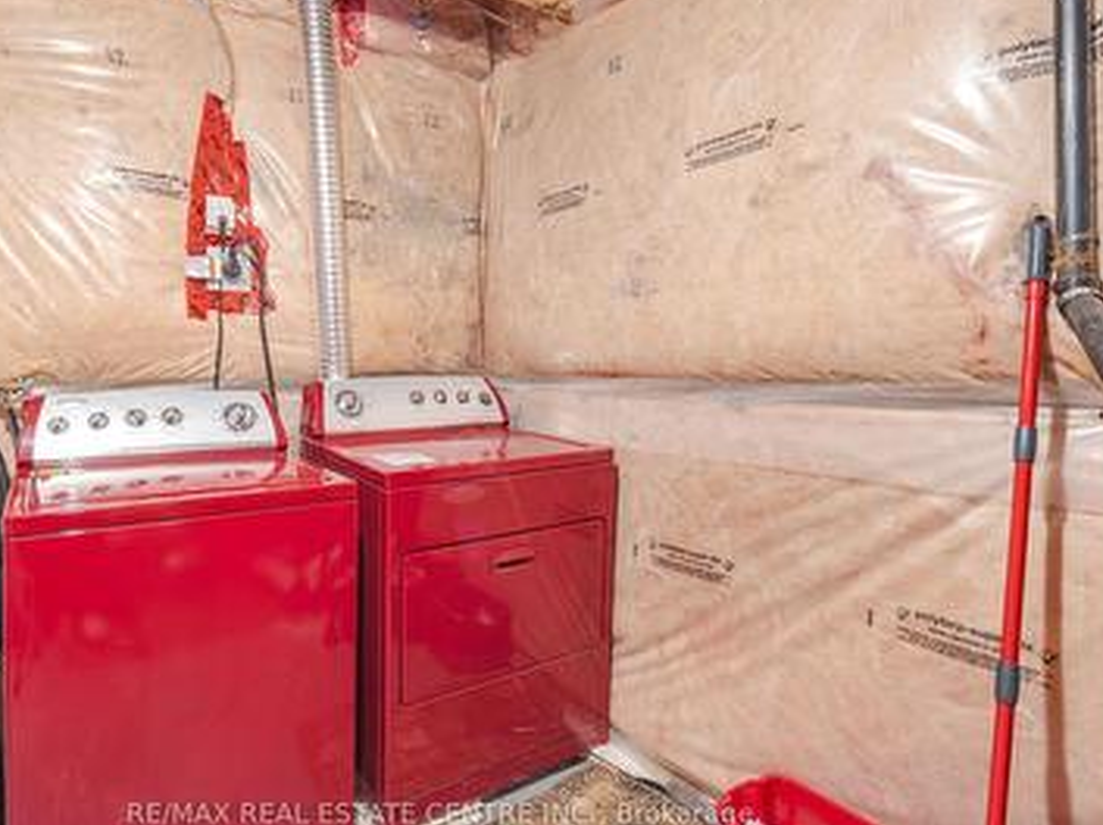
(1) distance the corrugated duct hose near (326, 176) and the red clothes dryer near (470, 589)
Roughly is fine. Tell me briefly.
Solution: Around 1.3 m.
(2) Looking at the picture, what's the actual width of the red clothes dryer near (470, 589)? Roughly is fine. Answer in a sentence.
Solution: It measures about 0.6 m.
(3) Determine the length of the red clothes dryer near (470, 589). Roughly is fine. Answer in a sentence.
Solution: It's about 1.0 m long.
